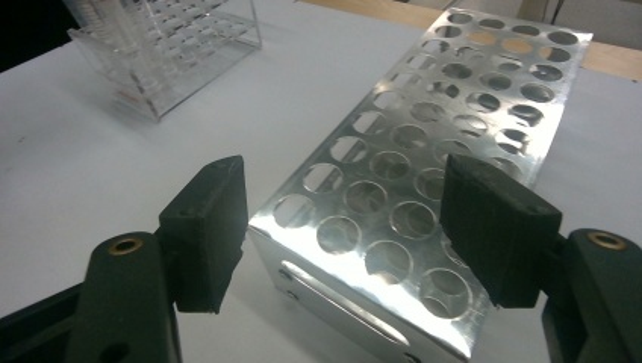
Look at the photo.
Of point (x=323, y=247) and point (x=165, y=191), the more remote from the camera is point (x=165, y=191).
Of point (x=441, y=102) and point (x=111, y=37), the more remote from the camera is point (x=111, y=37).
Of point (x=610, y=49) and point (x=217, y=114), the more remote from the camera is point (x=610, y=49).
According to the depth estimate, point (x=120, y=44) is 270 millimeters from the camera.
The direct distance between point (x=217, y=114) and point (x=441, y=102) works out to 212 millimeters.
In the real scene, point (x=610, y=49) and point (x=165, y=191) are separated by 487 millimeters, point to point.
